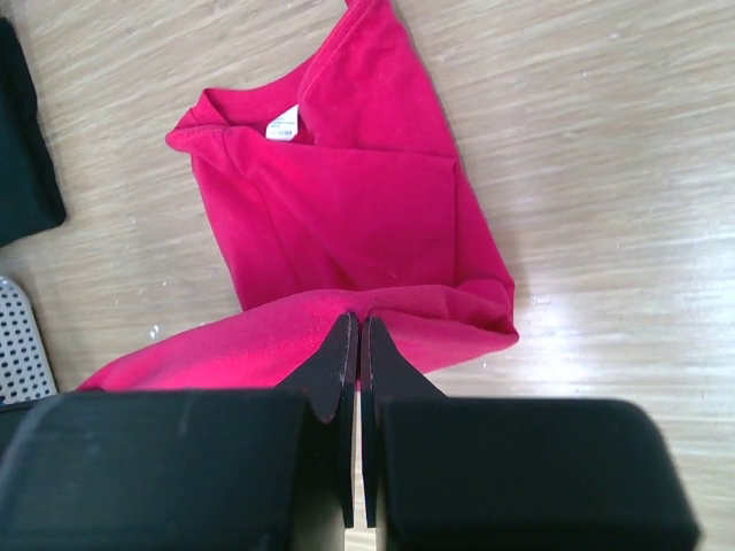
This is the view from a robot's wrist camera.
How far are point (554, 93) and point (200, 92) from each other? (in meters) 0.288 m.
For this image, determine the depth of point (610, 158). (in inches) 10.5 in.
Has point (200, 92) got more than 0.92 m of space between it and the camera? No.
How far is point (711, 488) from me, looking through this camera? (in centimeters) 27.3 cm.
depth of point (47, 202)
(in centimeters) 47.4 cm.
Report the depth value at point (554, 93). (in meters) 0.274 m.
